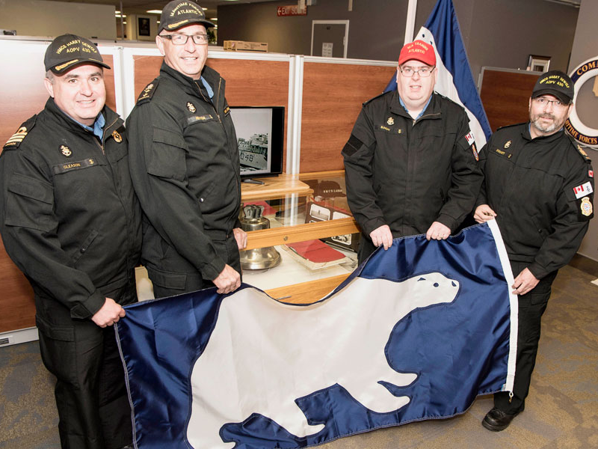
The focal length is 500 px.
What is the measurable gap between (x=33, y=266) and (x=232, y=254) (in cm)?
75

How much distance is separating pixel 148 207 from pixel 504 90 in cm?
466

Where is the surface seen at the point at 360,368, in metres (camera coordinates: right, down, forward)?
(0.27, 0.64, 2.21)

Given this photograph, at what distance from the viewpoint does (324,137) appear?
11.2 feet

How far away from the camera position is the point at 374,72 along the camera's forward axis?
3.46 meters

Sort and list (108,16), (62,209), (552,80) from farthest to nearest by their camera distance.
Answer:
1. (108,16)
2. (552,80)
3. (62,209)

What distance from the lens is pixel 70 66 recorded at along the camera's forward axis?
1.62m

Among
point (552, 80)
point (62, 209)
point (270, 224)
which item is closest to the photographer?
point (62, 209)

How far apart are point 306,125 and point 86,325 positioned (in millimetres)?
2021

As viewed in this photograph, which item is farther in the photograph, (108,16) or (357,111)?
(108,16)

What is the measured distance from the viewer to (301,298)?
2.72 m

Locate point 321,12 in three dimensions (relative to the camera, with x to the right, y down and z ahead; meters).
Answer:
(0.44, -4.08, 9.56)

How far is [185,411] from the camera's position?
6.29 feet

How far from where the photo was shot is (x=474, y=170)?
2.29 metres

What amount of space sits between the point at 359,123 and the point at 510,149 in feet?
2.26

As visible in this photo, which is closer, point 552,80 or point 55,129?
point 55,129

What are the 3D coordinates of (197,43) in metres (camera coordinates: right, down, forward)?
(-0.38, -0.67, 1.84)

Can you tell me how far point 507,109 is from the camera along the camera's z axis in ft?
17.4

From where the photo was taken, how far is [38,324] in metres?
1.81

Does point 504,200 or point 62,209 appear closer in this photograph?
point 62,209

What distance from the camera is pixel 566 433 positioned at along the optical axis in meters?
2.37

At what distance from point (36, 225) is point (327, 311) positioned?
1192 mm

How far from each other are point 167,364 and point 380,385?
944 millimetres
